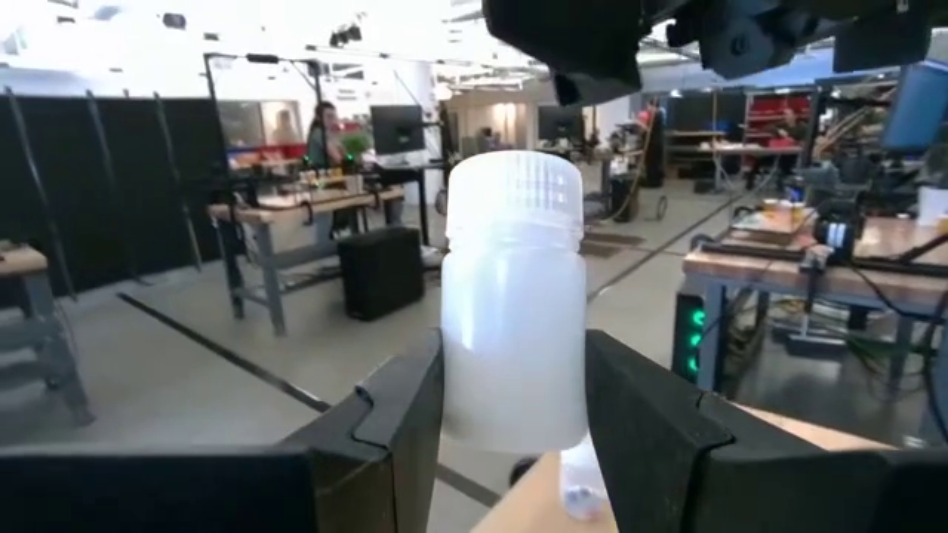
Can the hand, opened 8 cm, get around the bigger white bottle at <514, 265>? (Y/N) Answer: Y
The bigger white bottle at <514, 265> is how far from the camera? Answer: The image puts the bigger white bottle at <514, 265> at a depth of 9.7 cm.
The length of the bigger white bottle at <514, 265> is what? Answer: Tip to tip, the bigger white bottle at <514, 265> measures about 6.1 cm.
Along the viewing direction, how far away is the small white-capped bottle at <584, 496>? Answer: From the lens, the small white-capped bottle at <584, 496> is about 35.7 cm away.
